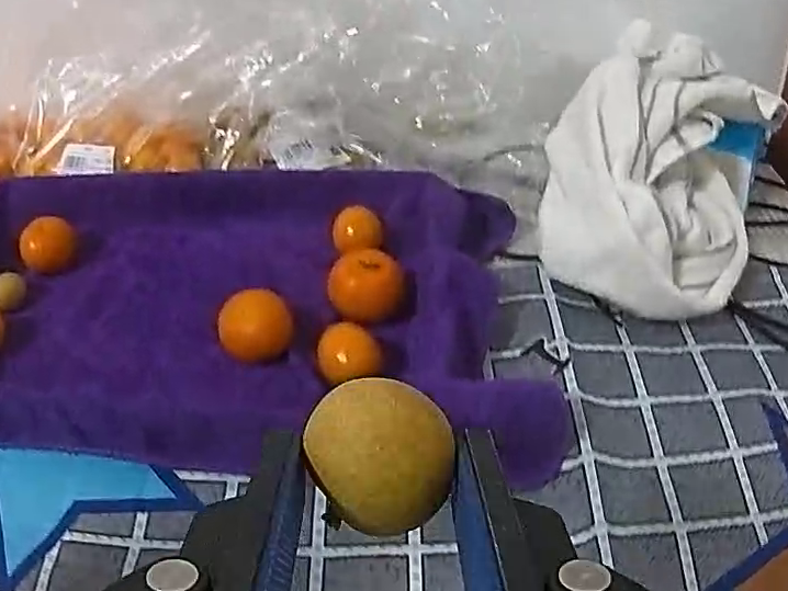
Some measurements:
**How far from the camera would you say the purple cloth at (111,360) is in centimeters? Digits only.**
36.4

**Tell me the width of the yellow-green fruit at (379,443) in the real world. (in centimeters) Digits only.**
2.4

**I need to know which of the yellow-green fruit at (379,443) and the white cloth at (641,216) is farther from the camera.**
white cloth

